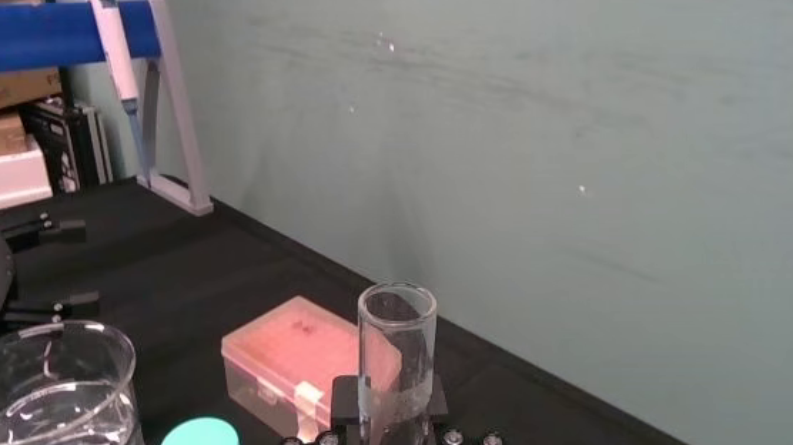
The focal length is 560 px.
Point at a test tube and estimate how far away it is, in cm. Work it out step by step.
Pixel: (410, 338)
Opposite edges: (358, 395), (430, 395)
Apparent size = 430 - 358 = 72 px
Actual size ≈ 1.8 cm
Distance = focal length * actual size / apparent size = 560 * 1.8 / 72 = 14.0 cm
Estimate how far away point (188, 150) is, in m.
0.731
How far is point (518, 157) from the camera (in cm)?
75.0
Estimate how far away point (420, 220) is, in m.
0.911
